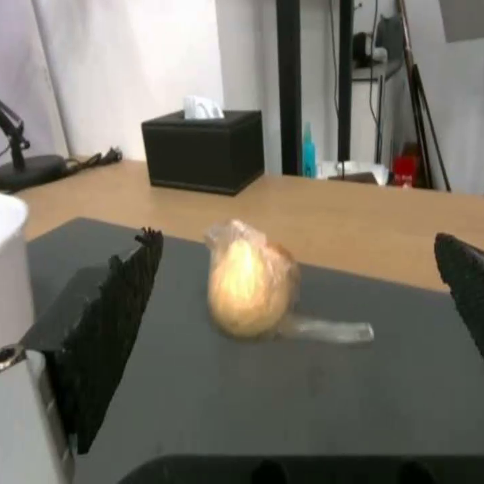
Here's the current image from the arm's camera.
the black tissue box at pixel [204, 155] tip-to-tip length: 22.4 centimeters
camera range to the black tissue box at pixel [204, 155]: 57.6 centimeters
